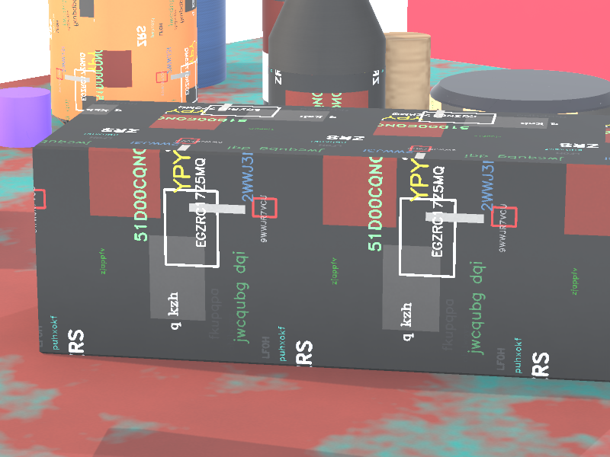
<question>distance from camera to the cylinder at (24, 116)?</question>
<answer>About 0.90 m</answer>
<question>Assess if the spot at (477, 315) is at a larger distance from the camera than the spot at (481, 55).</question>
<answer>No</answer>
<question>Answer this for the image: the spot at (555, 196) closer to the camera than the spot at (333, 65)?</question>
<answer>Yes</answer>
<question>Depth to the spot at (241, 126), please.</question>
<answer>About 0.62 m</answer>
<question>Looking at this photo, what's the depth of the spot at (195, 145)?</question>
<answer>About 0.59 m</answer>
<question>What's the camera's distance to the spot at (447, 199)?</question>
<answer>About 0.57 m</answer>
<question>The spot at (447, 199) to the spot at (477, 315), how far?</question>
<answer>About 0.04 m</answer>
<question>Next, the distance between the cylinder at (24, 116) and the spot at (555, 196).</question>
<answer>About 0.39 m</answer>
